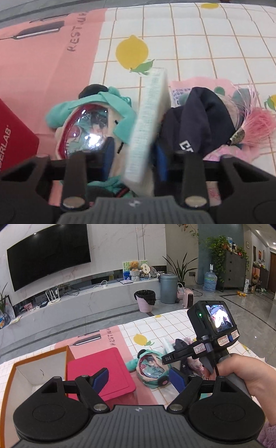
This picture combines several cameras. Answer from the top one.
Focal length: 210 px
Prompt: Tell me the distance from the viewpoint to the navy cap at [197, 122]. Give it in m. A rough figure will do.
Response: 0.16 m, roughly.

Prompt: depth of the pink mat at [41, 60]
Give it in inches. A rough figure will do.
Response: Close to 12 in.

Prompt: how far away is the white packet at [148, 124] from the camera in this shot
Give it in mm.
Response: 134 mm, roughly.

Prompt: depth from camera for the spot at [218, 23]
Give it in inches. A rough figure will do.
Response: I'd say 12 in.

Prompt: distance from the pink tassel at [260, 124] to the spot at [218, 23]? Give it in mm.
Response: Looks like 197 mm.

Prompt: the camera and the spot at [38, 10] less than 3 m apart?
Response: Yes

